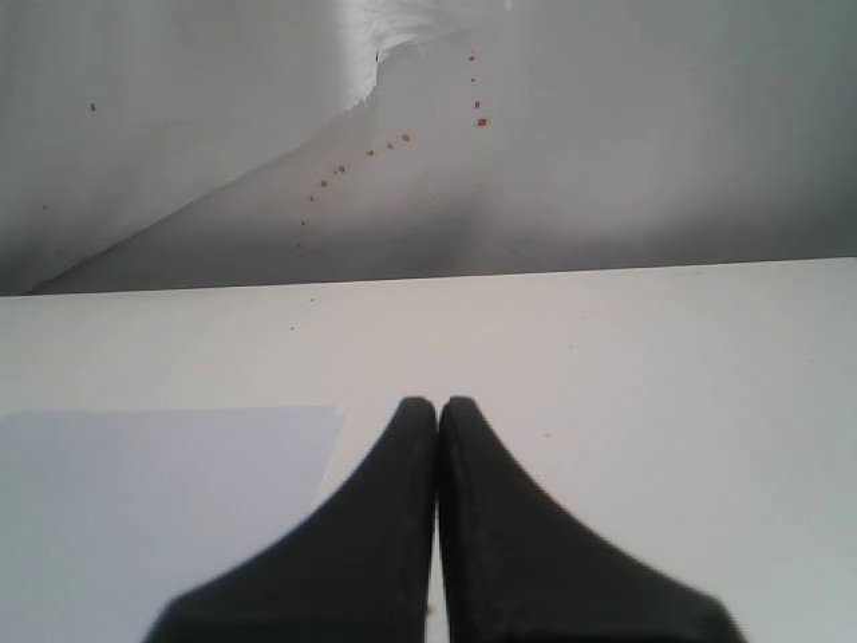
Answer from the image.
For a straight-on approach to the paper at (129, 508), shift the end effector 0.21 m to the left and 0.23 m down.
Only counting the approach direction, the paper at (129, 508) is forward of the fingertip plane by 0.29 m.
